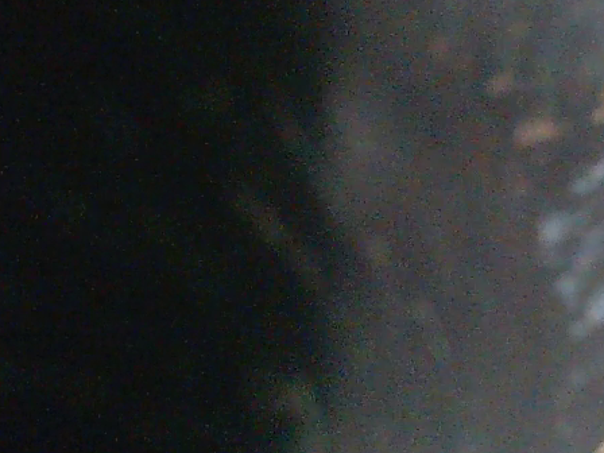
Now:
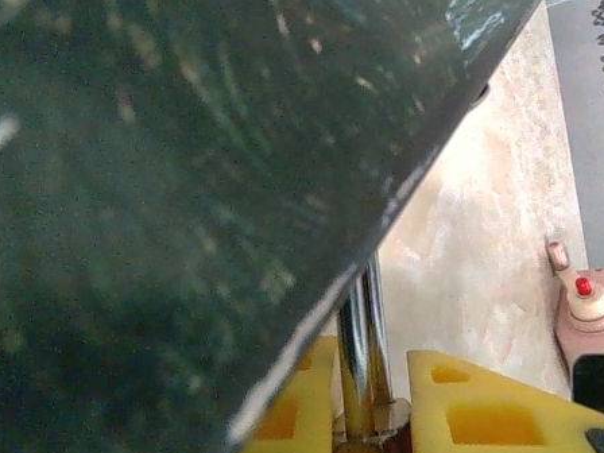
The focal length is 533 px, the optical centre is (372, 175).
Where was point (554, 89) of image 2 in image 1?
out of view
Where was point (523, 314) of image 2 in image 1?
out of view
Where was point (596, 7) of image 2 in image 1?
out of view
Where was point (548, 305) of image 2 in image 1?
out of view
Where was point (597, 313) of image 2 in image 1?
out of view
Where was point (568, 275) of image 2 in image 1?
out of view
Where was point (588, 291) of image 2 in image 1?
out of view
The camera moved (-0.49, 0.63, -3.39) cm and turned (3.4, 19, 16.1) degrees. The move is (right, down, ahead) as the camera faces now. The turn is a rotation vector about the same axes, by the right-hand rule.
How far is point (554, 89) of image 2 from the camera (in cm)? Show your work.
Same point in image 1: out of view, so can't triangulate
Depth by eye ≈ 53.2 cm
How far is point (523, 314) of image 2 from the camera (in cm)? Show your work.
Same point in image 1: out of view, so can't triangulate
Depth by eye ≈ 32.6 cm
